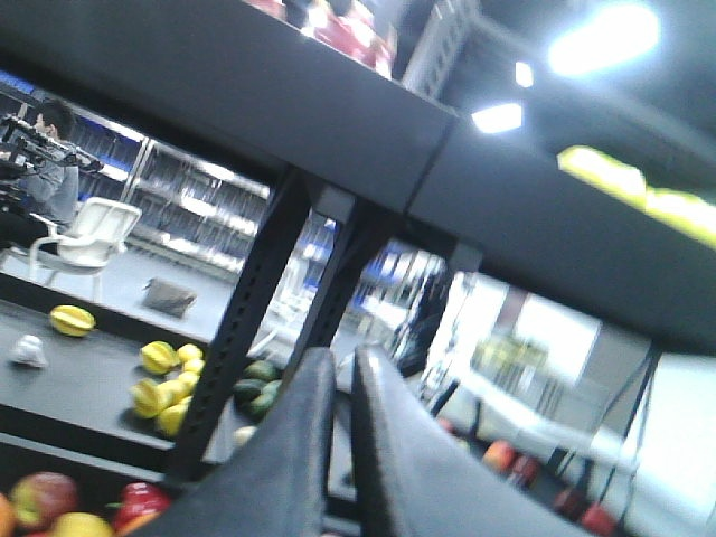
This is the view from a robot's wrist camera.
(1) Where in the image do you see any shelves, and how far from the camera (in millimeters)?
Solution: (336, 123), 488 millimetres
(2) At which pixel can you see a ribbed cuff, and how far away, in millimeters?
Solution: not in frame
